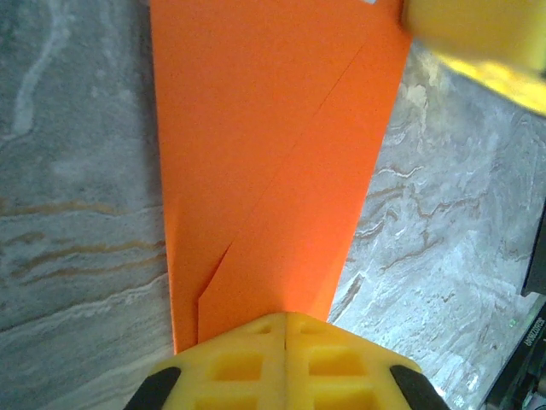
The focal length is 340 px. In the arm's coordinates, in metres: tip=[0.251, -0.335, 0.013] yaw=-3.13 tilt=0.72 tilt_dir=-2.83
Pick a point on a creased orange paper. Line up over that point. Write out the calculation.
Creased orange paper: at (265, 154)
Where the gripper would land: (279, 329)
Error right in the image ≈ -0.006 m
Error up in the image ≈ 0.049 m
Image right, in the arm's axes = (cos(yaw), sin(yaw)) = (cos(-3.13), sin(-3.13)) = (-1.000, -0.012)
Image up, in the arm's axes = (-sin(yaw), cos(yaw)) = (0.012, -1.000)
Move = error right * image right + error up * image up = -0.006 * (-1.000, -0.012) + 0.049 * (0.012, -1.000) = (0.007, -0.049) m
Target = tip + move = (0.251, -0.335) + (0.007, -0.049) = (0.258, -0.384) m
Length of the move = sqrt(0.007^2 + (-0.049)^2) = 0.049 m
Lined up before the move (within 0.02 m)? 0.049 >= 0.02, so no
